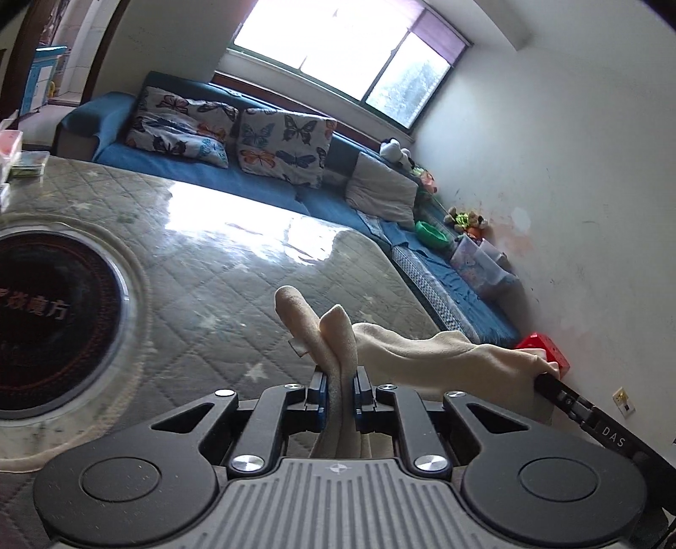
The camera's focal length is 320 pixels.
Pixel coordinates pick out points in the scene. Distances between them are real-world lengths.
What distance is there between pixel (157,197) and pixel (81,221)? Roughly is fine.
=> Roughly 6 in.
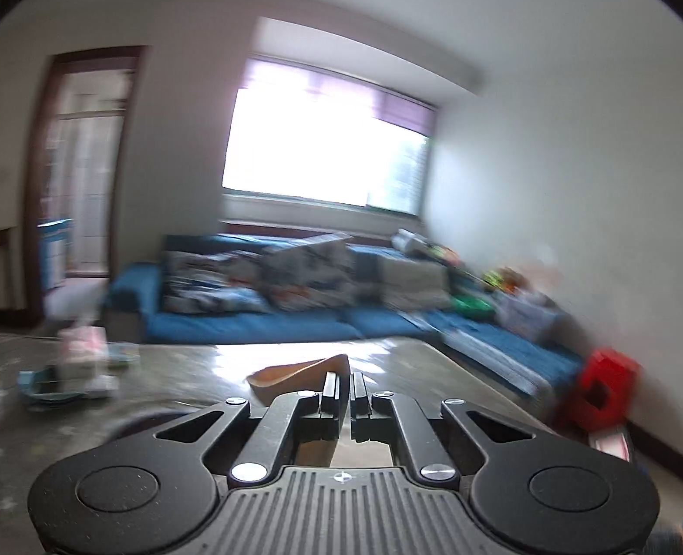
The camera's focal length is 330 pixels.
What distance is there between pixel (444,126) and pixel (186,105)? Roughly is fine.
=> Roughly 100 in.
